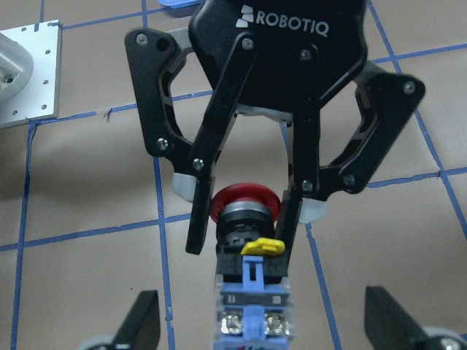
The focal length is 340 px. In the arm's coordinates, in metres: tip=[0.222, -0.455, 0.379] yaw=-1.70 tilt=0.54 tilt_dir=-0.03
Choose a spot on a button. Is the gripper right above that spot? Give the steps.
Button: pixel (251, 281)
Where the gripper would land: (260, 299)
Offset right in the image: about -0.004 m
Offset up in the image: about 0.010 m
Image right, in the arm's axes = (cos(yaw), sin(yaw)) = (cos(-1.70), sin(-1.70)) = (-0.129, -0.992)
Image up, in the arm's axes = (-sin(yaw), cos(yaw)) = (0.992, -0.129)
Move = offset right * image right + offset up * image up = -0.004 * (-0.129, -0.992) + 0.010 * (0.992, -0.129) = (0.010, 0.003) m
Target = tip + move = (0.222, -0.455) + (0.010, 0.003) = (0.232, -0.452) m
Distance to move = sqrt(0.010^2 + 0.003^2) = 0.010 m
Lined up (within 0.02 m)? 0.010 < 0.02, so yes
